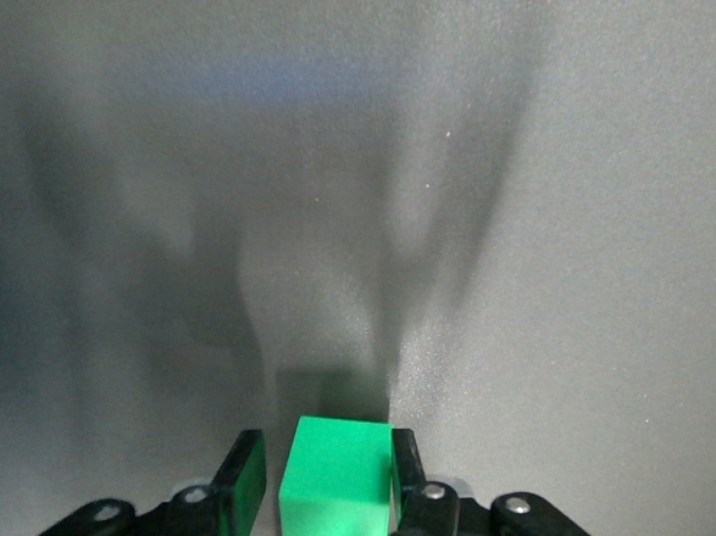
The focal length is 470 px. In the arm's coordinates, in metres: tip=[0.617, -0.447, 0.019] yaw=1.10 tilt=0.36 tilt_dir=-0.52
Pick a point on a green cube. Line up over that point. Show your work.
Green cube: at (333, 498)
Spot straight below the gripper: (327, 476)
Offset right in the image ≈ 0.004 m
Offset up in the image ≈ 0.014 m (measured parallel to the ground, though from here the point appears below the landing spot)
Image right, in the arm's axes = (cos(yaw), sin(yaw)) = (cos(1.10), sin(1.10)) = (0.454, 0.891)
Image up, in the arm's axes = (-sin(yaw), cos(yaw)) = (-0.891, 0.454)
Move = offset right · image right + offset up · image up = 0.004 · (0.454, 0.891) + 0.014 · (-0.891, 0.454) = (-0.011, 0.010) m
Target = tip + move = (0.617, -0.447) + (-0.011, 0.010) = (0.606, -0.437) m
Distance to move = √((-0.011)² + 0.010²) = 0.015 m
Lined up to begin with (within 0.02 m)? 0.015 < 0.02, so yes
